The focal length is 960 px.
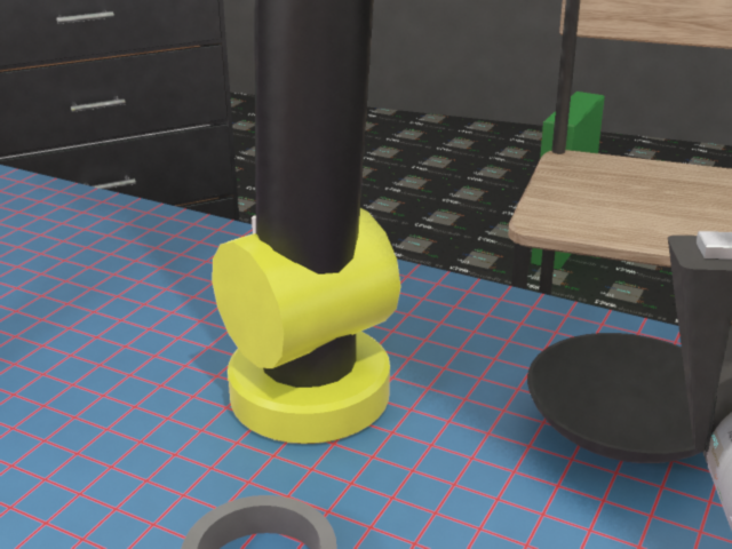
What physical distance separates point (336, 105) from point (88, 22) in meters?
1.35

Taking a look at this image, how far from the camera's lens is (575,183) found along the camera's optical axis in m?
1.84

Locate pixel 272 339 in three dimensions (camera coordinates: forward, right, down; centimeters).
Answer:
(67.2, -6.5, 4.5)

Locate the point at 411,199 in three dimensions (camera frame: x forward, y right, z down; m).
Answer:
(2.898, 0.137, -0.227)

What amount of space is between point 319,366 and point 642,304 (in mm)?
1776

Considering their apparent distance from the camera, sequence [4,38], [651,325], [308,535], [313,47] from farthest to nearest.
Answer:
1. [4,38]
2. [651,325]
3. [308,535]
4. [313,47]

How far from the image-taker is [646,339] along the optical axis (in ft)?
2.55

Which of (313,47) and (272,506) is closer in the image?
(313,47)

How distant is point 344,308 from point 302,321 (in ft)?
0.12

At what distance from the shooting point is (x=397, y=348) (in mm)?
830

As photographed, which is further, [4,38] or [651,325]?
[4,38]

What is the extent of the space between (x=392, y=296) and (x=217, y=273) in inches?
5.17

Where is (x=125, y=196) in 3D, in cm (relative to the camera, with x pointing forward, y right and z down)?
(111.9, -28.2, -9.2)

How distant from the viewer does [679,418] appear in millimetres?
734

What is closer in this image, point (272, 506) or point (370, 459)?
point (272, 506)

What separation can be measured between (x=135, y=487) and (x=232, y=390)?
104mm

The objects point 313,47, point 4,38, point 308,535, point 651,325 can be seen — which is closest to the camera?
point 313,47

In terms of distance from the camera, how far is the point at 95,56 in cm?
184.6

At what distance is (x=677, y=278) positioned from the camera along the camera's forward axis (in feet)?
1.30

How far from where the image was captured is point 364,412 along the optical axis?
718mm

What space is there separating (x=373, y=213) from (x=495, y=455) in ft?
7.00

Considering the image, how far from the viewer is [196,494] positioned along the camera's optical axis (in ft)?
2.19

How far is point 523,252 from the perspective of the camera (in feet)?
5.50
